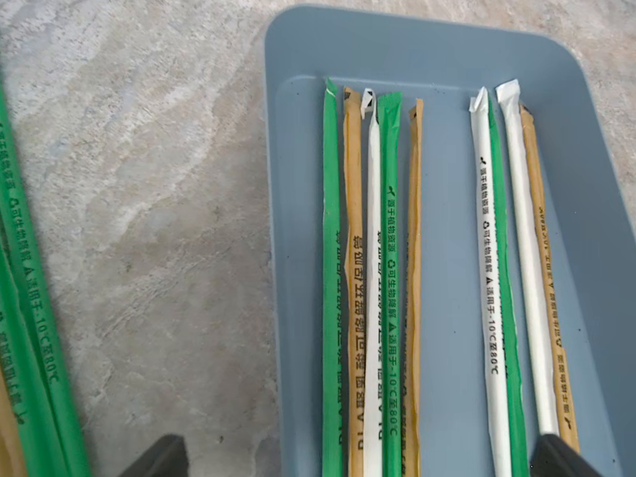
The spot at (356, 382) has a depth from the camera of 17.7 centimeters.
In terms of distance to the camera, between the spot at (132, 43) and the spot at (221, 373) the larger belongs to the spot at (132, 43).
The image puts the spot at (449, 470) at a depth of 18.1 centimeters.
In this image, the depth of the spot at (431, 249) is roughly 20.8 centimeters.
Measured from the camera, the spot at (244, 259) is 19.6 centimeters away.
